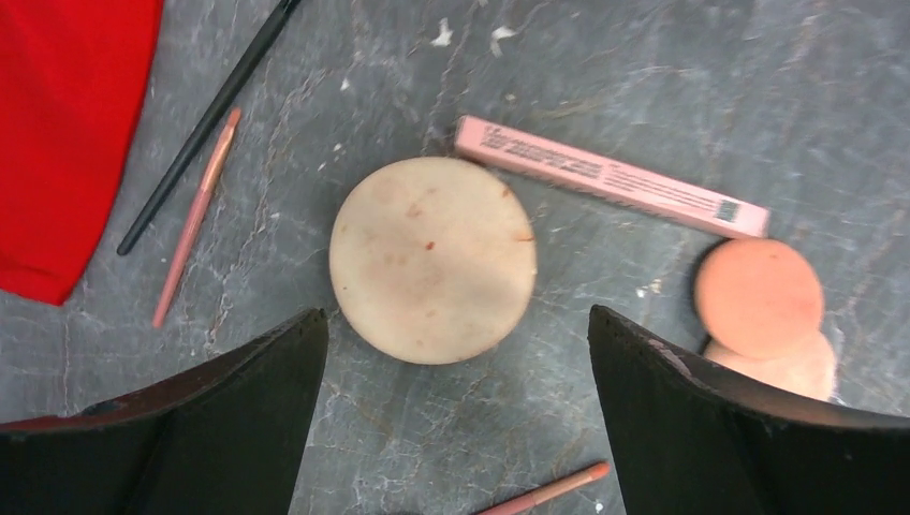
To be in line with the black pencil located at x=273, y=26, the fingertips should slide 3.0 inches left.
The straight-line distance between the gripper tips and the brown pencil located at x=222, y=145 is 5.1 inches.
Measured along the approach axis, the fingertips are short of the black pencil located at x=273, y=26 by 4.5 inches.
